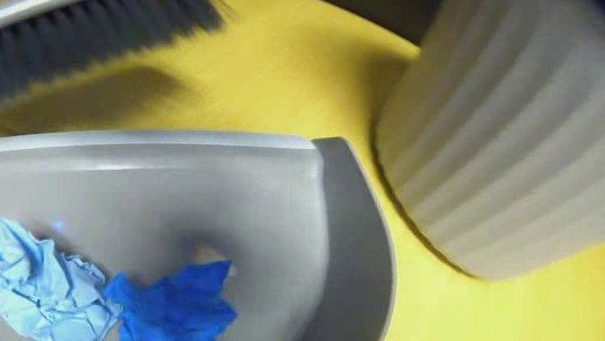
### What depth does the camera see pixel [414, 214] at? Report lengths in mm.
254 millimeters

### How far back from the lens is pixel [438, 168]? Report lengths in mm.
228 millimeters

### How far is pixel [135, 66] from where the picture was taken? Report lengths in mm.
288 millimeters

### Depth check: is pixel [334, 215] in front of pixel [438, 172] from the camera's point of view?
Yes

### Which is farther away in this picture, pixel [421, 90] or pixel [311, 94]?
Pixel [311, 94]

